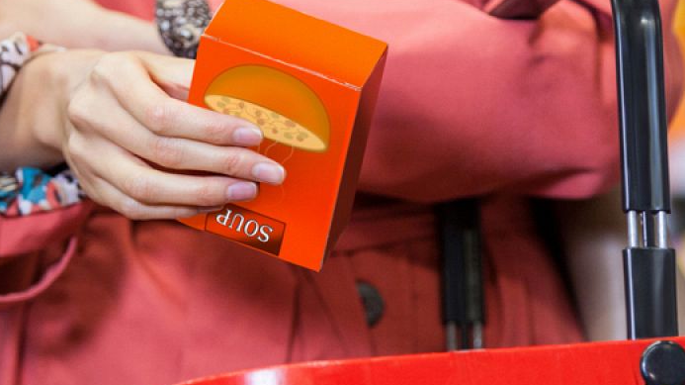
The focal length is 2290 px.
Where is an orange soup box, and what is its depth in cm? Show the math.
Position in the image: (292, 120)
Edge pixels: (276, 3), (304, 266)
Apparent size = √((304 − 276)² + (266 − 3)²) = 264 px
True size ≈ 11.2 cm
Depth = focal length × true size / apparent size = 2290 × 11.2 / 264 = 97.2 cm
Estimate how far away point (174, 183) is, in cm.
99.9
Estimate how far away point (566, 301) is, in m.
1.316
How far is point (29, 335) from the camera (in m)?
1.226
